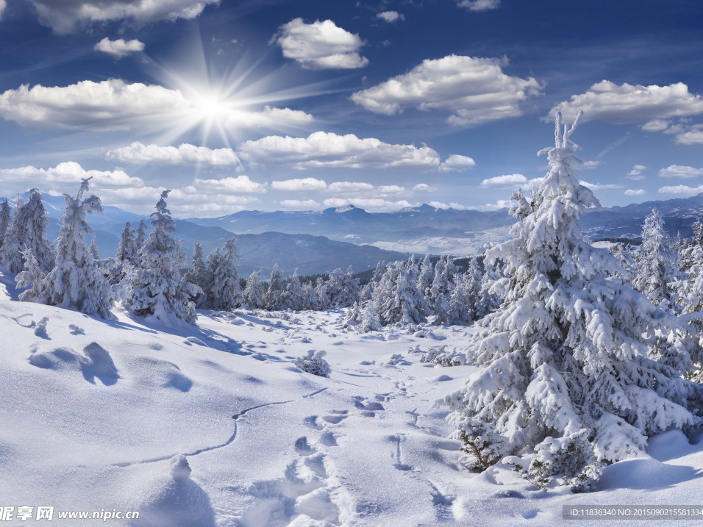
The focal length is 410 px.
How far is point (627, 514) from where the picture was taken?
5.59 metres

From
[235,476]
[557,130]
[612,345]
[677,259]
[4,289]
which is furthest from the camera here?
[677,259]

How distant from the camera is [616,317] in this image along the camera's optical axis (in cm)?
881

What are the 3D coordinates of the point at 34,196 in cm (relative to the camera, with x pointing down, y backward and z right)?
(-529, -3276, -2511)

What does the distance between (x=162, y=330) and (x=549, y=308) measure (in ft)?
66.5

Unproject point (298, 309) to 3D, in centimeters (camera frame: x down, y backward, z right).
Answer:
(776, -6909, -887)

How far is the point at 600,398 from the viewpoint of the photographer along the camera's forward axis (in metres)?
8.65

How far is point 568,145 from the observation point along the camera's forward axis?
918cm

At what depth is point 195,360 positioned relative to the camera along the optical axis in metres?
12.8

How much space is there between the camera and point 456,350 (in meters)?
25.4

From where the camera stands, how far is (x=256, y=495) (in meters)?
6.36

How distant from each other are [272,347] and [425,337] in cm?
1467

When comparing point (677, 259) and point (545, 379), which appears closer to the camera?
point (545, 379)

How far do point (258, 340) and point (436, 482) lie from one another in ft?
69.7

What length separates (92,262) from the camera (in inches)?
871

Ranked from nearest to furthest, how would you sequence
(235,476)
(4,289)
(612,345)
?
(235,476) < (612,345) < (4,289)

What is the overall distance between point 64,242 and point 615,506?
25.2m

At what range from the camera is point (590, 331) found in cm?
815

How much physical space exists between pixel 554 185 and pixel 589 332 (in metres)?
3.24

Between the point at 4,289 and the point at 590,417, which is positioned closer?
the point at 590,417

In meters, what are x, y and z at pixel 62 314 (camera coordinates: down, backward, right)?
(1.85, -14.74, -10.29)

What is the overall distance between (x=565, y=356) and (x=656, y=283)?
27797mm

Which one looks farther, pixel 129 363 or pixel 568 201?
pixel 129 363
